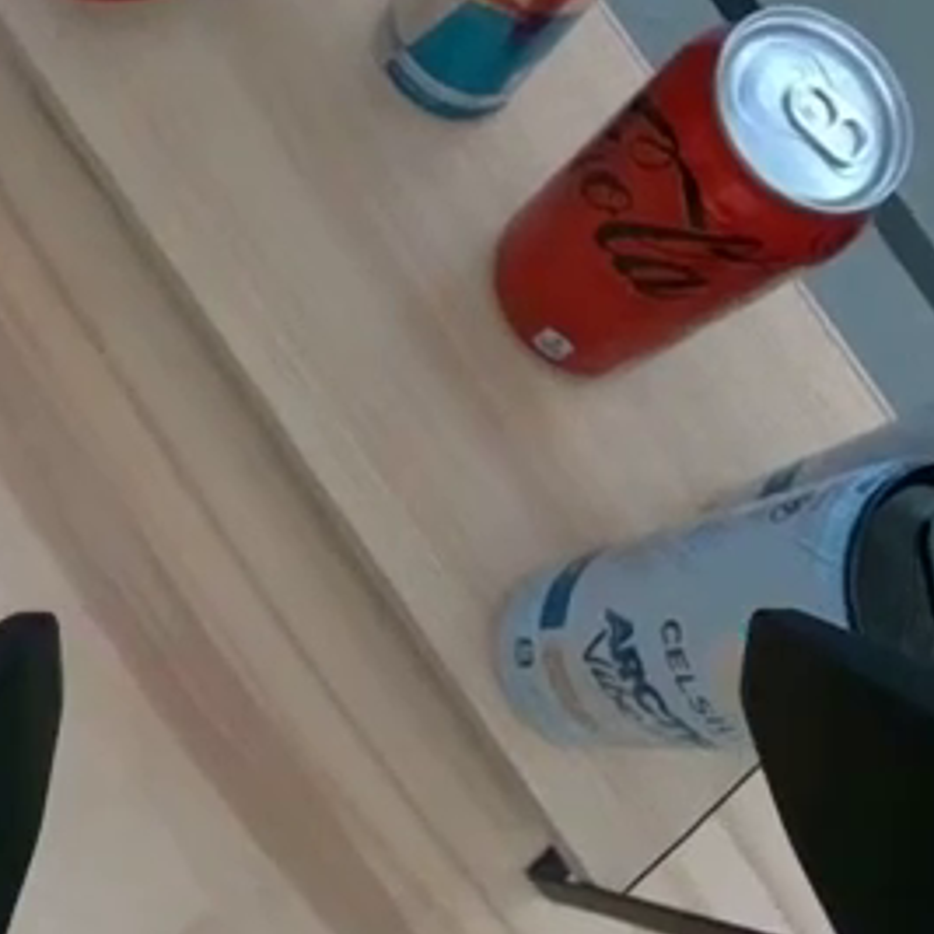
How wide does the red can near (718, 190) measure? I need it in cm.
5.9
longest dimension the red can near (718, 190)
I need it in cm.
12.5
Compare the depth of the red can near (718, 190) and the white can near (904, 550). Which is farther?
red can
